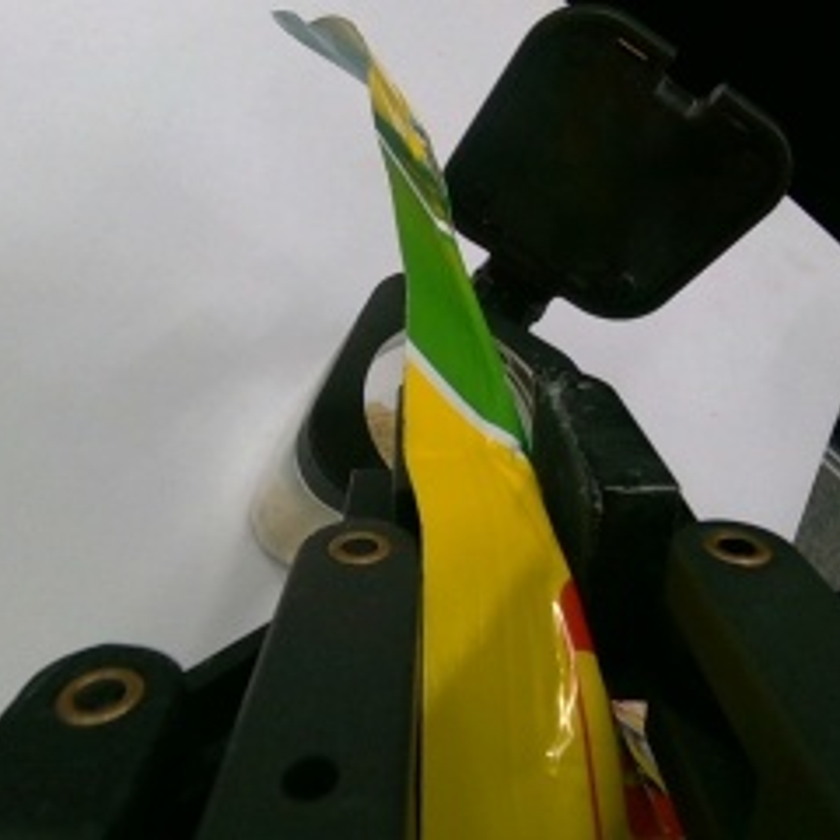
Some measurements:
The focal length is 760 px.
To pick up the open black flip lid at x=617, y=166, how wide is it across?
The open black flip lid at x=617, y=166 has a width of 7.2 cm.
the open black flip lid at x=617, y=166 or the bag at x=470, y=579 nearer to camera
Of the bag at x=470, y=579 and the open black flip lid at x=617, y=166, the one nearer the lens is the bag.
